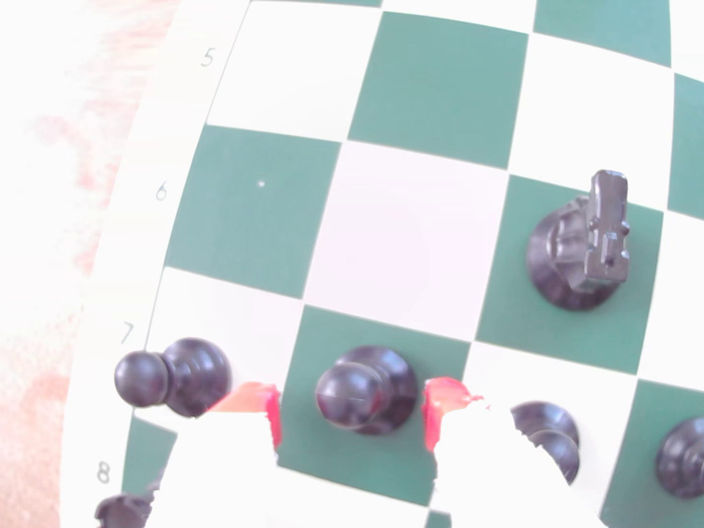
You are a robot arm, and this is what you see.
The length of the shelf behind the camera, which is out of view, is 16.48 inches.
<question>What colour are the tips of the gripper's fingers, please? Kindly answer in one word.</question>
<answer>Red</answer>
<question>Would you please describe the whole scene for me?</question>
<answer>A gripper with two white fingers and red tips reaches over a green and white chessboard, with its tips on either side of a dark chess piece. Several other dark pieces stand nearby, and numbers run along the board's left border. A pale, pinkish surface is visible beyond the board.</answer>
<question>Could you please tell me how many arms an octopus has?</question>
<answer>Eight arms</answer>
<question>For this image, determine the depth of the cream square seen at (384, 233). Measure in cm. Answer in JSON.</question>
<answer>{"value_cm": 12.9}</answer>
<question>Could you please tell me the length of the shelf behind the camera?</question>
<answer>The shelf behind the camera is 16.48 inches long.</answer>
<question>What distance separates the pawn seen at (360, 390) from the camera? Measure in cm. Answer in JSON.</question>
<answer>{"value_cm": 10.2}</answer>
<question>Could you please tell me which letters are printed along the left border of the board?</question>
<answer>They're numbers, not letters.</answer>
